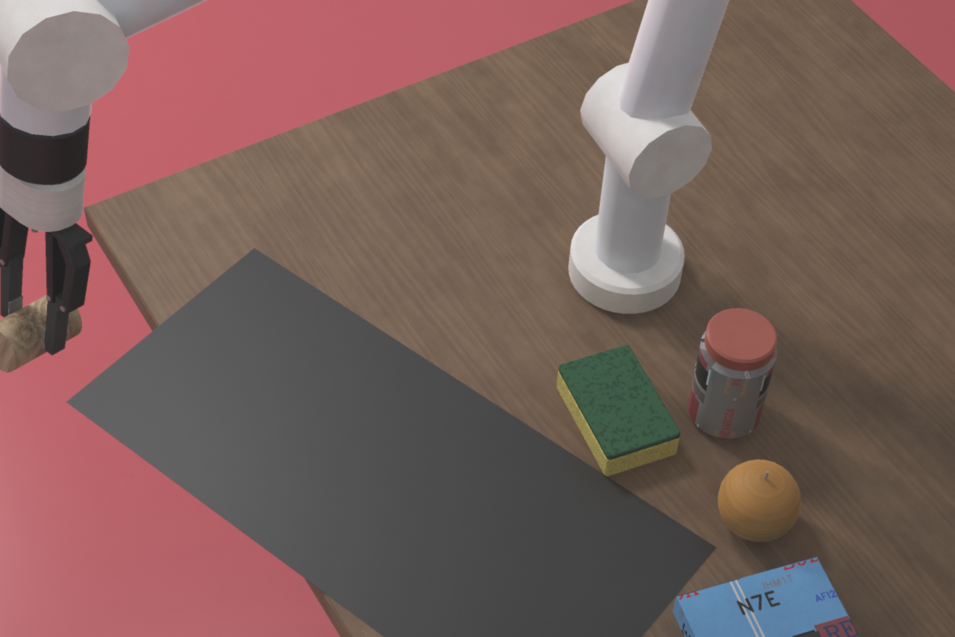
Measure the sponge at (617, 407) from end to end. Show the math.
Physical span ~ 11.0 cm
Edges: (589, 355), (647, 462)
Apparent span = sqrt((647 - 589)**2 + (462 - 355)**2) = 122 px
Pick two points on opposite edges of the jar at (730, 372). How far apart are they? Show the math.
Physical span ~ 6.2 cm
Edges: (696, 364), (769, 382)
Apparent span = sqrt((769 - 696)**2 + (382 - 364)**2) = 75 px
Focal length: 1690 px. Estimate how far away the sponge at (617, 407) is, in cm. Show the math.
Depth = focal length * physical span / apparent span = 1690 * 11.0 / 122 = 152.4 cm
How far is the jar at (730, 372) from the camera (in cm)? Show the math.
Depth = focal length * physical span / apparent span = 1690 * 6.2 / 75 = 139.7 cm
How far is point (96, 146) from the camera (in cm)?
264.3
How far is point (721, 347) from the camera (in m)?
1.392
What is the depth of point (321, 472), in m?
1.431
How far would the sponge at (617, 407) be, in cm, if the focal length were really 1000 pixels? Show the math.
Depth = focal length * physical span / apparent span = 1000 * 11.0 / 122 = 90.2 cm
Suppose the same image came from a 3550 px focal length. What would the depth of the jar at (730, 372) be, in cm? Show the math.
Depth = focal length * physical span / apparent span = 3550 * 6.2 / 75 = 293.5 cm
